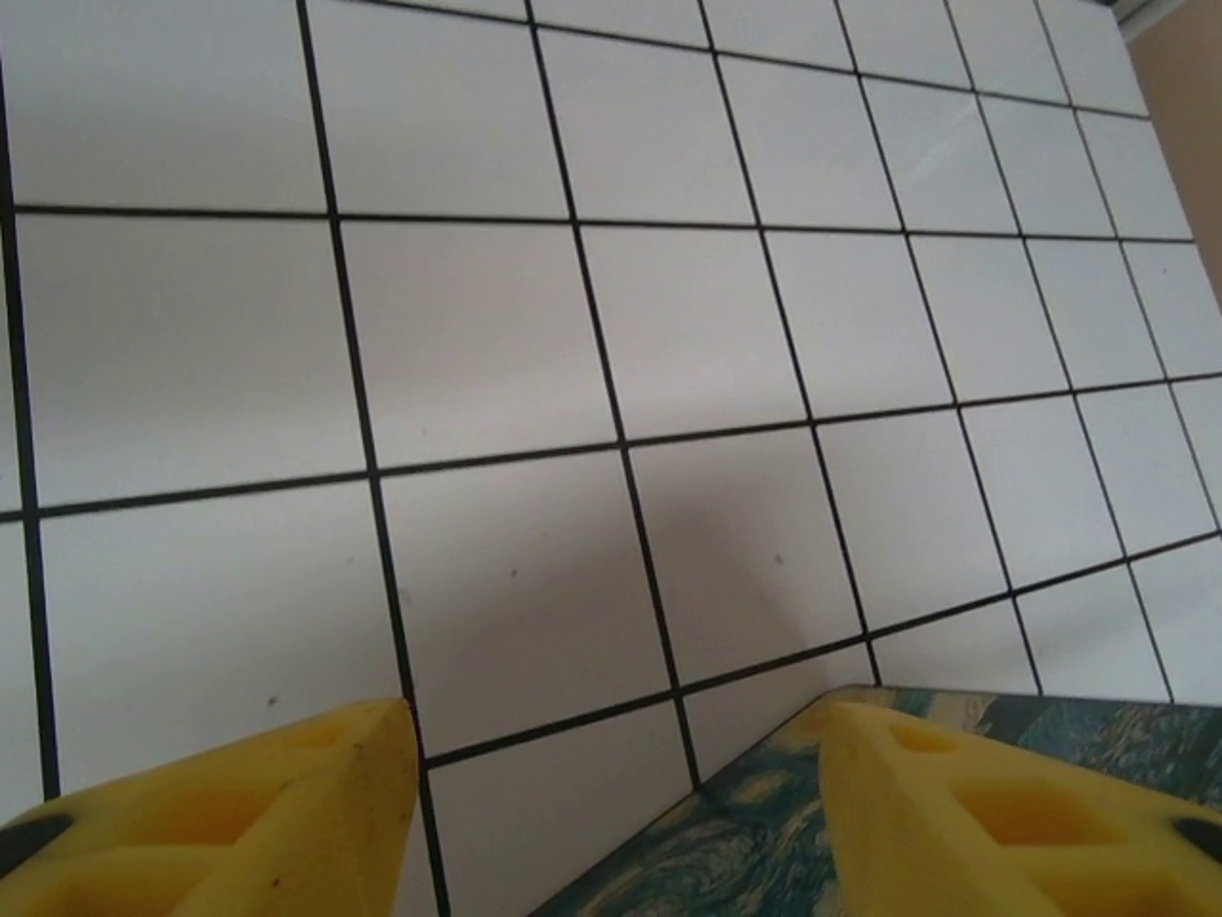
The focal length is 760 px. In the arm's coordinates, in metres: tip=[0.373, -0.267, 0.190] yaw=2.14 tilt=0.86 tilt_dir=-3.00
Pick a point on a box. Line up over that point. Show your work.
Box: pixel (766, 851)
Going straight down, the gripper lands at: (379, 712)
Gap right in the picture ≈ 0.101 m
Gap up in the picture ≈ -0.039 m
Picture right, in the arm's axes = (cos(yaw), sin(yaw)) = (cos(2.14), sin(2.14)) = (-0.539, 0.842)
Picture up, in the arm's axes = (-sin(yaw), cos(yaw)) = (-0.842, -0.539)
Move = gap right · picture right + gap up · picture up = 0.101 · (-0.539, 0.842) + (-0.039) · (-0.842, -0.539) = (-0.022, 0.106) m
Target = tip + move = (0.373, -0.267) + (-0.022, 0.106) = (0.351, -0.161) m
Length of the move = √((-0.022)² + 0.106²) = 0.108 m
Lined up before moving (within 0.02 m)? 0.108 ≥ 0.02, so no
